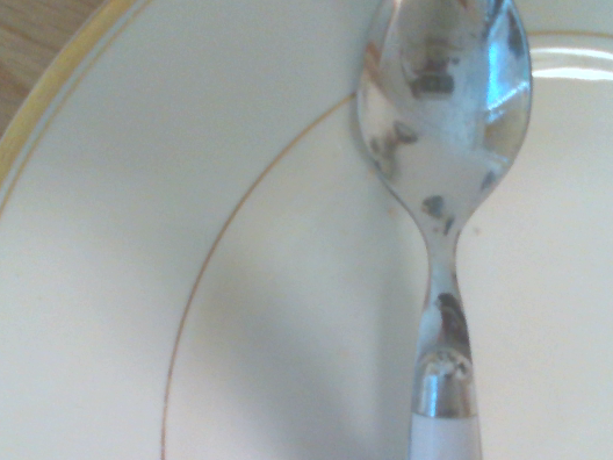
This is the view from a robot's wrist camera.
depth from camera for the spot at pixel [559, 23]
It's roughly 131 mm from the lens.
Depth to the spot at pixel [308, 393], please.
I'd say 130 mm.
Distance from the spot at pixel [113, 165] to the white-handled metal spoon at pixel [445, 228]?
roughly 59 mm
